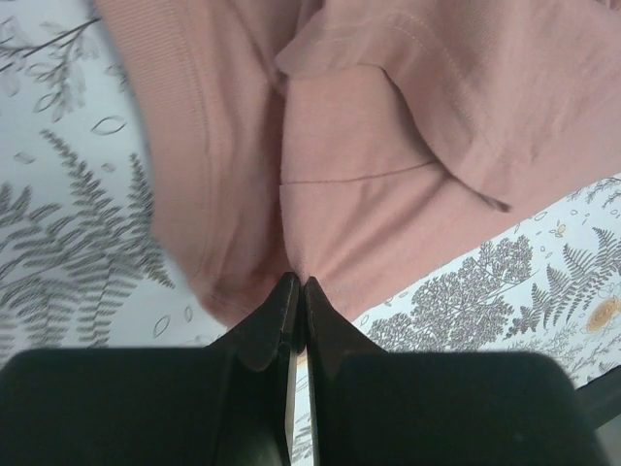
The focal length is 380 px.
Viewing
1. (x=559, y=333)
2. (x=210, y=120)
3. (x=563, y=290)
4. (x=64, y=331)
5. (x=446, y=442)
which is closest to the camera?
(x=446, y=442)

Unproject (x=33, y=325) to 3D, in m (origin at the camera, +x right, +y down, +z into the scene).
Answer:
(-0.110, 0.036, 0.154)

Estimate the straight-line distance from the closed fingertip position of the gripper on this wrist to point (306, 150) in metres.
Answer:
0.052

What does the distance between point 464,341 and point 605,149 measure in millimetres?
156

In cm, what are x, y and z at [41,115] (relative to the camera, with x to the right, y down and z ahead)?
(-8.6, -4.0, 12.4)

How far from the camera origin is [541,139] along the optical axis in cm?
18.2

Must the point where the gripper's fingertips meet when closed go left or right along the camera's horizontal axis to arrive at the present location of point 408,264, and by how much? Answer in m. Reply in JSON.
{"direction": "right", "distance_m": 0.057}

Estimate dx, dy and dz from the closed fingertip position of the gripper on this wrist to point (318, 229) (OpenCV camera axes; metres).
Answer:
(0.008, -0.021, 0.014)

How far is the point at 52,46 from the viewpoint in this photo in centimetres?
11.8

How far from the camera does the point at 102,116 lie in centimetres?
13.1

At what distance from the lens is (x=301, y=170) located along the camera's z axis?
0.153 m

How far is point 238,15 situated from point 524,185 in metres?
0.160

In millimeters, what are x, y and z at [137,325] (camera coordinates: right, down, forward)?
(-75, 41, 172)

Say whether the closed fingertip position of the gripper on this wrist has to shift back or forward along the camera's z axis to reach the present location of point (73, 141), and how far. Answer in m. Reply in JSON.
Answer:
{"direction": "back", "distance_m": 0.018}

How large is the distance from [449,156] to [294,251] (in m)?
0.077

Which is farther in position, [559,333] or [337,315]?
[559,333]

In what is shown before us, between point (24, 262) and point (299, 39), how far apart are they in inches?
5.07

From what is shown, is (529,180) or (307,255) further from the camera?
(529,180)

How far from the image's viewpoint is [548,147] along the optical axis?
0.616 feet

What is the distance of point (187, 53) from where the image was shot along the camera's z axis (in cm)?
12.5

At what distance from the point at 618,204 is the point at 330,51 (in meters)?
0.284

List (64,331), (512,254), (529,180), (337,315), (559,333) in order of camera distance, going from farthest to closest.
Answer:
(559,333), (512,254), (529,180), (64,331), (337,315)

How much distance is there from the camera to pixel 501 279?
0.886 ft

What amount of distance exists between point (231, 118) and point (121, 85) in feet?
0.125

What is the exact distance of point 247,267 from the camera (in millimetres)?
170

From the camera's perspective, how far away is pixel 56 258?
146 mm

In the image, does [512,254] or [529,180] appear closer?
[529,180]
